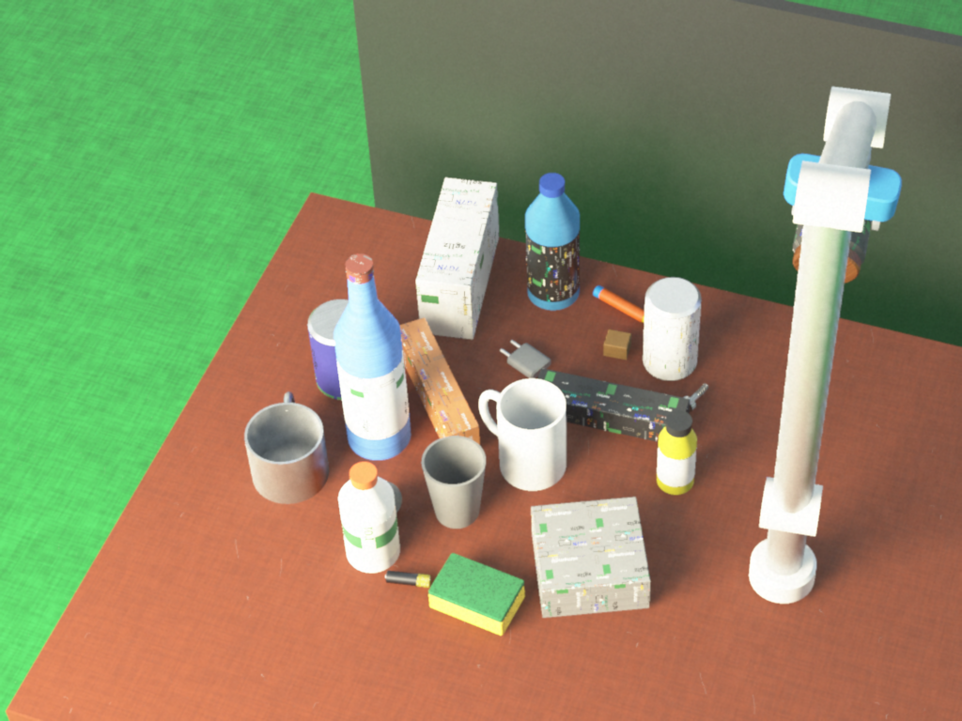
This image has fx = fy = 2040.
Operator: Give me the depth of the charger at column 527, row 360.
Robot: around 2.50 m
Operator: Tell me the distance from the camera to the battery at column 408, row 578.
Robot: around 2.30 m
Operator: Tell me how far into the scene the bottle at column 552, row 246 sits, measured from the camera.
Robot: around 2.49 m
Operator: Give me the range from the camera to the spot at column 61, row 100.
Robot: around 3.92 m
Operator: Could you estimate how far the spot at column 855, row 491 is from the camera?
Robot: around 2.37 m
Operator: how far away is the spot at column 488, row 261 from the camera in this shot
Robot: around 2.59 m
